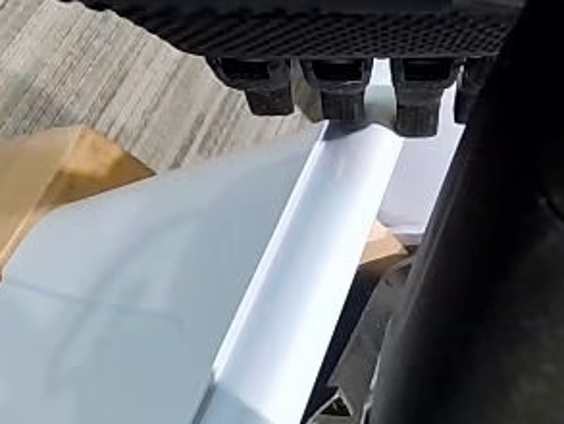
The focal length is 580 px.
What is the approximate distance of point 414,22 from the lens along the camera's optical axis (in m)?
0.072

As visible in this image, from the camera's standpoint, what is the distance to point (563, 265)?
0.060 metres

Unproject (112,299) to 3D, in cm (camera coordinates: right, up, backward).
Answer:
(-6.8, -3.6, -26.3)

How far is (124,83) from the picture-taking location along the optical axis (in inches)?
25.14

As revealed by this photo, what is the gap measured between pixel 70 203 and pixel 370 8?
40.9cm

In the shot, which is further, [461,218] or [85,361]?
[85,361]

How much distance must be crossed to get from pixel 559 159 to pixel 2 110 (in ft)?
1.939

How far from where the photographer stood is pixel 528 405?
0.070m

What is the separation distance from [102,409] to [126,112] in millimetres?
469

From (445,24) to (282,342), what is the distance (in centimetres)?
13.0

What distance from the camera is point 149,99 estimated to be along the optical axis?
658 mm

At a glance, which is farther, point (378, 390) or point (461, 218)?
point (378, 390)

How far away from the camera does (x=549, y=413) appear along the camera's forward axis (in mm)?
69

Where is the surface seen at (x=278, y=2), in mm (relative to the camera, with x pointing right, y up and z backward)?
(0, 24, -67)

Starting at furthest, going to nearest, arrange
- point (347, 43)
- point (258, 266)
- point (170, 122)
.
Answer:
point (170, 122) → point (258, 266) → point (347, 43)

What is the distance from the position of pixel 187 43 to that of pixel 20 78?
0.547 metres

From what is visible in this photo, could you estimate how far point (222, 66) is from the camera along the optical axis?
0.361ft

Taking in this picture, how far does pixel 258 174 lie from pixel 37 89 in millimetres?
435

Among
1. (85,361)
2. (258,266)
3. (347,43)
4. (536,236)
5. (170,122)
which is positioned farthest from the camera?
(170,122)

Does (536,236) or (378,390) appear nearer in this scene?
(536,236)

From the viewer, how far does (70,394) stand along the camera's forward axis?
24.0 centimetres

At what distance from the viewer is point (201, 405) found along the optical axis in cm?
18.0

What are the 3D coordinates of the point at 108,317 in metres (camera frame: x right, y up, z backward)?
(-0.067, -0.042, -0.256)
